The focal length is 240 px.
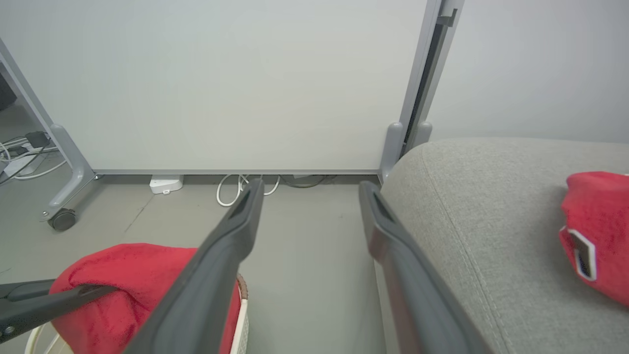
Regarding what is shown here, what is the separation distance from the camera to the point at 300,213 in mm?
713

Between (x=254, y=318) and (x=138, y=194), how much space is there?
0.572 metres

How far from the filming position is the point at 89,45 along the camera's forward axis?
51.2 centimetres

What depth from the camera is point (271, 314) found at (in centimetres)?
49.5

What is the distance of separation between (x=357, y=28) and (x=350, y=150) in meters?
0.306

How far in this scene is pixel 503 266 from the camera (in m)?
0.204

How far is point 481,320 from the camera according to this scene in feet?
0.616

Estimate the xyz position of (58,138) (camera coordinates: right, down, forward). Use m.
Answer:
(-0.727, -0.105, 0.654)

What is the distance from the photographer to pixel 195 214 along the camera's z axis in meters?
0.705

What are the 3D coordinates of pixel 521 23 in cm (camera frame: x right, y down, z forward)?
(43.8, -31.8, 47.9)

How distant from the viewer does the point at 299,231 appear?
25.92 inches

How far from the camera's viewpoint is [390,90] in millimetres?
583

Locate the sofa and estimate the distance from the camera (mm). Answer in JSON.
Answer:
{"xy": [471, 206], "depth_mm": 261}

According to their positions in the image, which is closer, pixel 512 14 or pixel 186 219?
pixel 512 14

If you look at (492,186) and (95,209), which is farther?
(95,209)

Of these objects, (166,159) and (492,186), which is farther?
(166,159)

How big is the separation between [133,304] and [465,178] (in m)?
0.374

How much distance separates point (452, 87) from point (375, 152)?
0.815 ft
